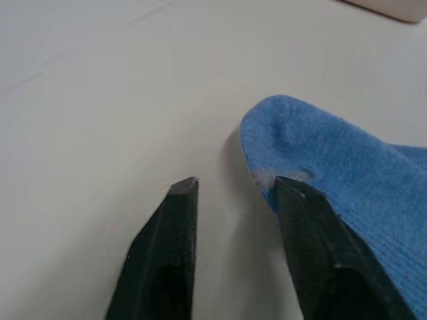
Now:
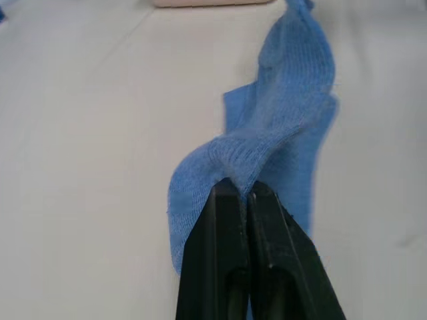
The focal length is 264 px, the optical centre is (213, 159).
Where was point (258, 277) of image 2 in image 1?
on the gripper
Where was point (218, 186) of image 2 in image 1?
on the gripper
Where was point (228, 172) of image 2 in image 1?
moved
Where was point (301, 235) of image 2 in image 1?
on the gripper
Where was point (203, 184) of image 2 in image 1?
moved
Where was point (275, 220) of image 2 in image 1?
on the gripper
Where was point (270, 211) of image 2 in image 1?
on the gripper
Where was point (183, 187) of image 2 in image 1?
moved
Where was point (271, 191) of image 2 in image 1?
on the gripper
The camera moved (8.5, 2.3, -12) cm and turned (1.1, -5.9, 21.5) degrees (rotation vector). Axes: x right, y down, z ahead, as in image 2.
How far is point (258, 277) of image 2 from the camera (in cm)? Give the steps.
Same point in image 1: it moves with the camera, so can't triangulate
Depth by eye ~ 6.1 cm
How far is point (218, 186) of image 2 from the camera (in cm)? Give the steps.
Same point in image 1: it moves with the camera, so can't triangulate
Depth by eye ~ 7.8 cm
